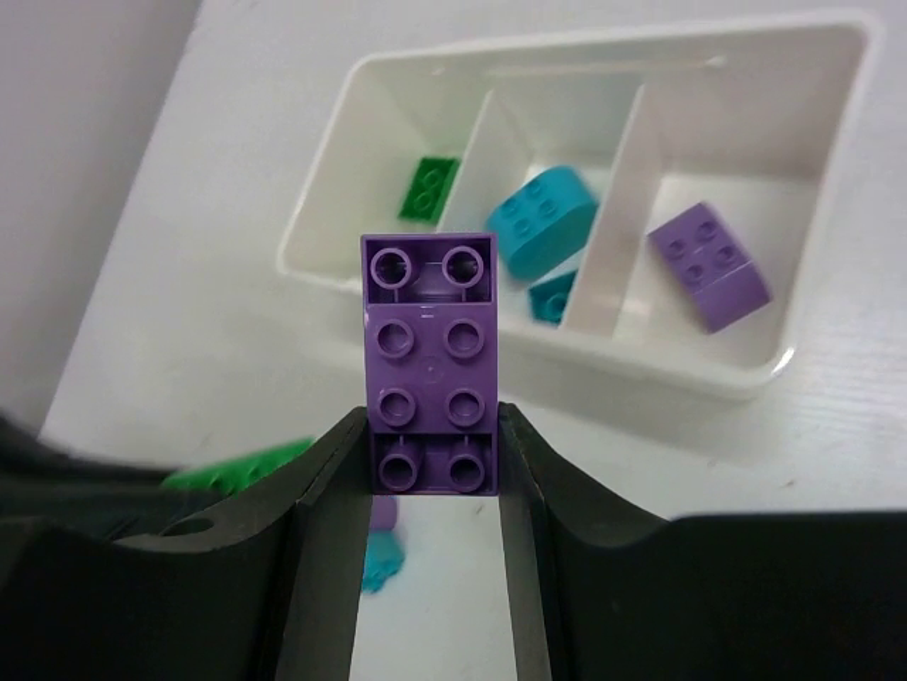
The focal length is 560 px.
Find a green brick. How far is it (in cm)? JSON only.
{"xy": [432, 178], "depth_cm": 37.2}
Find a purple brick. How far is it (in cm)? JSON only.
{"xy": [710, 263], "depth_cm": 26.2}
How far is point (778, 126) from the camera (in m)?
0.252
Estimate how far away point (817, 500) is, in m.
0.241
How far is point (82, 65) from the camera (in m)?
0.647
